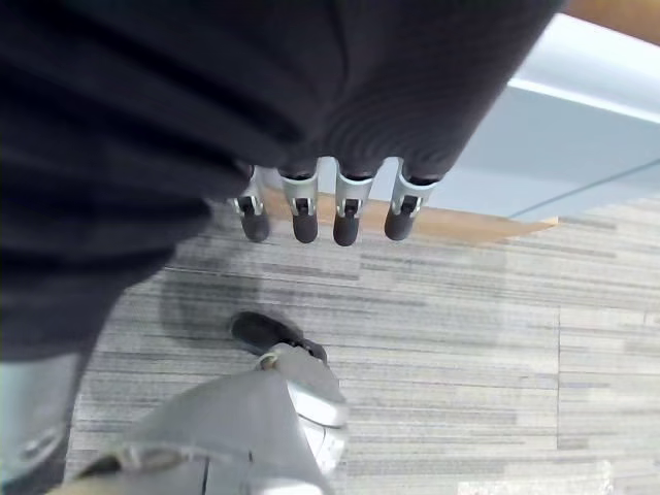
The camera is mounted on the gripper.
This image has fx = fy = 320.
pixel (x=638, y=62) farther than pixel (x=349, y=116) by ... 83 mm
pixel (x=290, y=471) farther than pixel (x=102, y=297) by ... 62 mm
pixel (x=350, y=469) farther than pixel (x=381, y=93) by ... 487 mm
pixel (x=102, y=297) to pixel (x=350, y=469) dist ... 608 mm
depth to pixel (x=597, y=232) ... 634 mm
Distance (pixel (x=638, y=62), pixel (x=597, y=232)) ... 607 mm
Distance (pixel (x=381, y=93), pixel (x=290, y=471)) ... 138 mm
